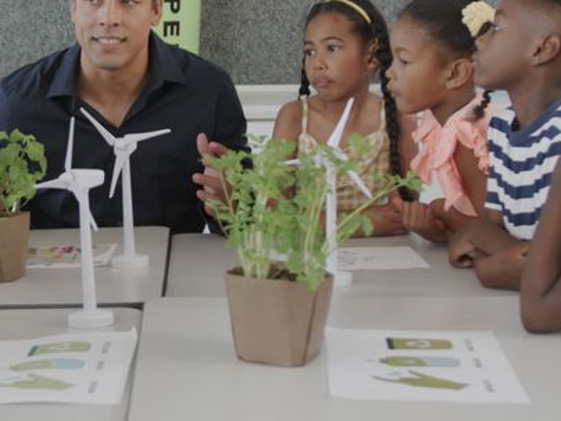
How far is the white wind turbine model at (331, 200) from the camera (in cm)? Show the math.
Opposite edges: (347, 99), (347, 285)
True size ≈ 21.5 cm
Apparent size = 285 − 99 = 186 px
Focal length ≈ 1300 px
Distance from the camera = focal length × true size ÷ apparent size = 1300 × 21.5 ÷ 186 = 150.3 cm
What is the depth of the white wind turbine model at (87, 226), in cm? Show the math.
Opposite edges: (70, 117), (85, 329)
True size ≈ 23.7 cm
Apparent size = √((85 − 70)² + (329 − 117)²) = 213 px
Distance from the camera = focal length × true size ÷ apparent size = 1300 × 23.7 ÷ 213 = 144.6 cm
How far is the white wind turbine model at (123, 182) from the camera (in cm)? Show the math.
Opposite edges: (139, 132), (116, 266)
True size ≈ 18.9 cm
Apparent size = √((139 − 116)² + (266 − 132)²) = 136 px
Distance from the camera = focal length × true size ÷ apparent size = 1300 × 18.9 ÷ 136 = 180.7 cm
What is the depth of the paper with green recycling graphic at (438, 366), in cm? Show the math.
Opposite edges: (327, 366), (514, 370)
True size ≈ 17.6 cm
Apparent size = √((514 − 327)² + (370 − 366)²) = 187 px
Distance from the camera = focal length × true size ÷ apparent size = 1300 × 17.6 ÷ 187 = 122.4 cm
